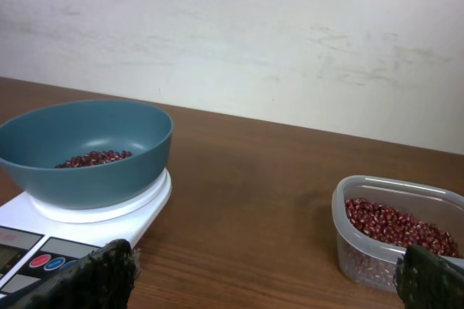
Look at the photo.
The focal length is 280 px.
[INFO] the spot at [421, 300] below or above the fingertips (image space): below
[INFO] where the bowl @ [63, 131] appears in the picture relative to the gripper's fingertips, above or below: above
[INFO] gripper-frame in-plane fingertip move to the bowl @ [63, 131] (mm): 260 to the left and 46 down
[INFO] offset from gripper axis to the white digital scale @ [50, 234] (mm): 217 to the left and 114 down
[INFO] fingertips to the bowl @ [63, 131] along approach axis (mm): 251
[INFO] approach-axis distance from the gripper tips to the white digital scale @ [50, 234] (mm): 140
